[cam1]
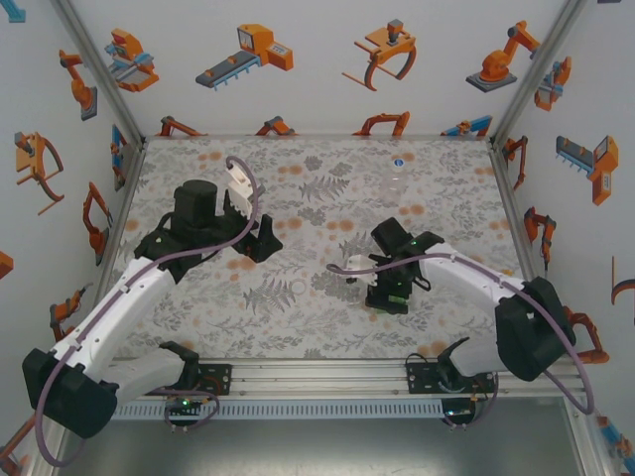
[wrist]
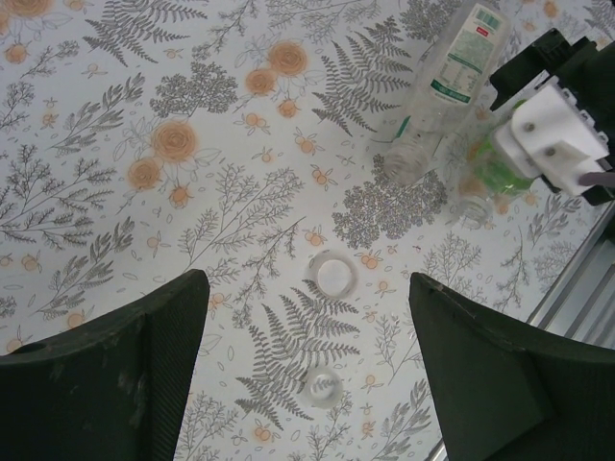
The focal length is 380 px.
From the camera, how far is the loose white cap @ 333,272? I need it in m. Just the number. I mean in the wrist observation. 0.362
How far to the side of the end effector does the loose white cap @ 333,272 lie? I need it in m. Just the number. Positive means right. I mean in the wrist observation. 0.026
